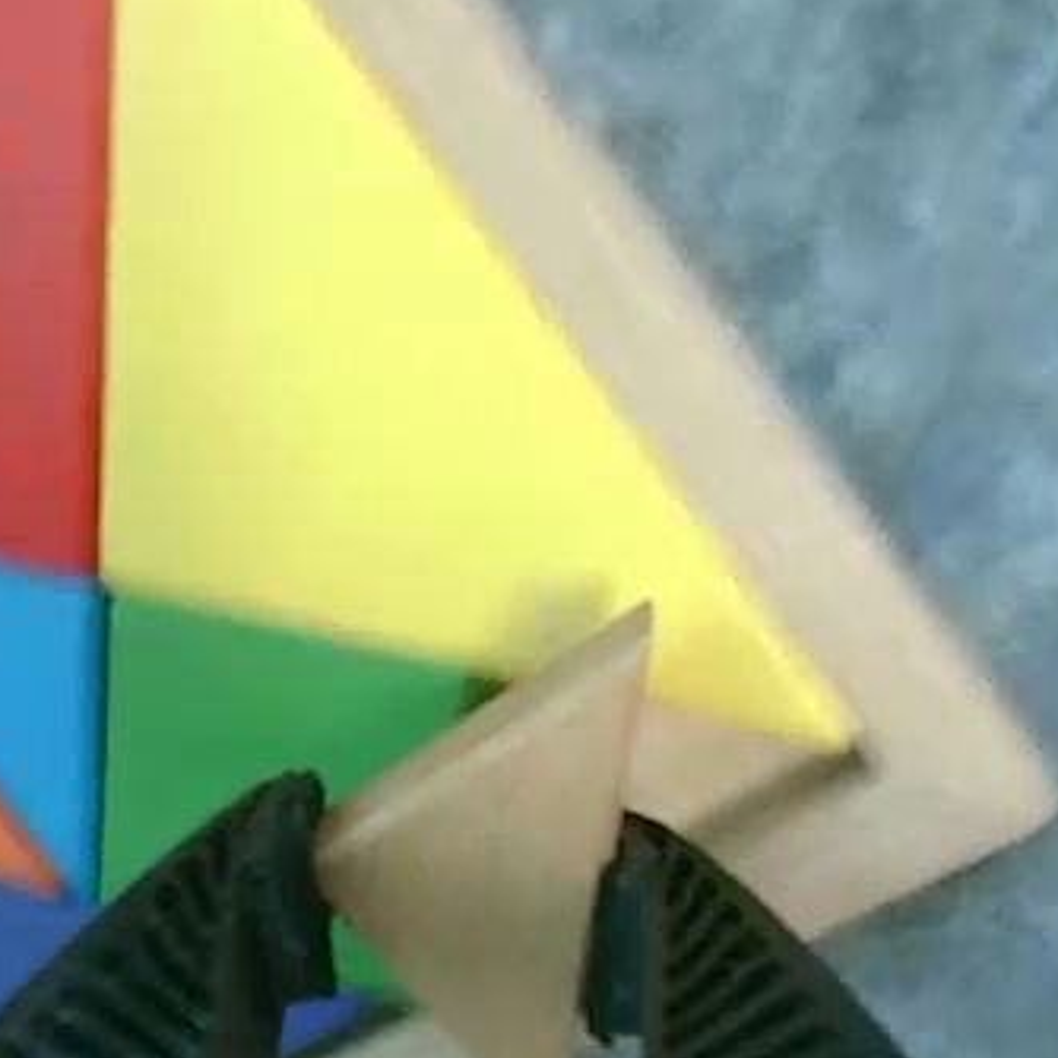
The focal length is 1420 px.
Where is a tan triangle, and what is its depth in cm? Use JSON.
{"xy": [492, 806], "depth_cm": 11.1}
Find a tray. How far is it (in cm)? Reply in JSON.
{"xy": [913, 768], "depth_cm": 11.5}
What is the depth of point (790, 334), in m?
0.116
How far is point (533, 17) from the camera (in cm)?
11.6
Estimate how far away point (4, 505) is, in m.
0.132
